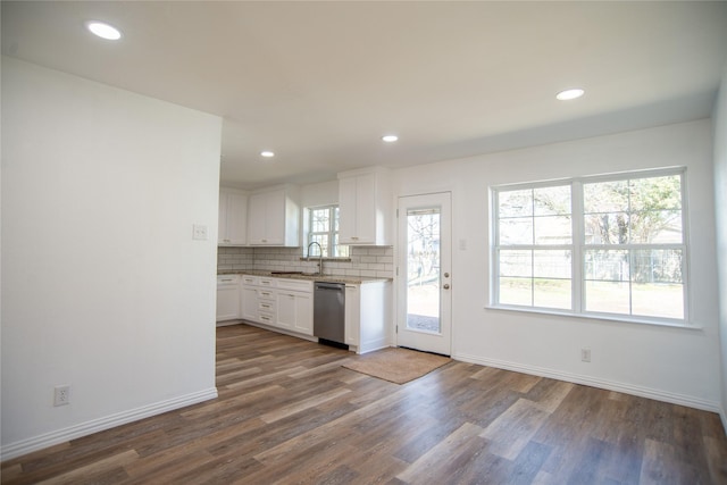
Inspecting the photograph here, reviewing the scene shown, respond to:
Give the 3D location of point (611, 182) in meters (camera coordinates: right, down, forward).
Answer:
(2.37, -0.58, 3.55)

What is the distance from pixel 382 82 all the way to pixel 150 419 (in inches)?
114

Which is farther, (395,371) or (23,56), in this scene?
(395,371)

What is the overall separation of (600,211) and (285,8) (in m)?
3.34

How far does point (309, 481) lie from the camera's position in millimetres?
2008

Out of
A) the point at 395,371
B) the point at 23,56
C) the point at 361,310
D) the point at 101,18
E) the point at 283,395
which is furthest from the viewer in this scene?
the point at 361,310

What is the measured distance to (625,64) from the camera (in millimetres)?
2221

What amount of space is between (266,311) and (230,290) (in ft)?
2.95

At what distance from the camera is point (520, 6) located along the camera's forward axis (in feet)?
5.66

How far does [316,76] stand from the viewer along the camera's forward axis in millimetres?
2408

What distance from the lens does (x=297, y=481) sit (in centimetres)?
201

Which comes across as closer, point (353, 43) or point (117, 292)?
point (353, 43)

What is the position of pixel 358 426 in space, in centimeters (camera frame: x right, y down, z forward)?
(-4, 131, 265)

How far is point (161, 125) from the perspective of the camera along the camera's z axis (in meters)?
2.82

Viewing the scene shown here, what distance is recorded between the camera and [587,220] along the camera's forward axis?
144 inches

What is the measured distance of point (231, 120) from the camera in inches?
127

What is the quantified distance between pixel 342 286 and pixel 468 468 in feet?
9.38

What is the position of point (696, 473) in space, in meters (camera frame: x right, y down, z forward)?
(1.90, 1.31, 2.12)

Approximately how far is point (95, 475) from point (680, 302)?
4382 millimetres

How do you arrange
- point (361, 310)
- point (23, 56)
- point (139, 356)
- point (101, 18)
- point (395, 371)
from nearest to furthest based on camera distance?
point (101, 18) → point (23, 56) → point (139, 356) → point (395, 371) → point (361, 310)

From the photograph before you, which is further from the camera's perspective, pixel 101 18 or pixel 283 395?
pixel 283 395

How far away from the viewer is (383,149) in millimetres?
4043

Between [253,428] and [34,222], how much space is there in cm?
192
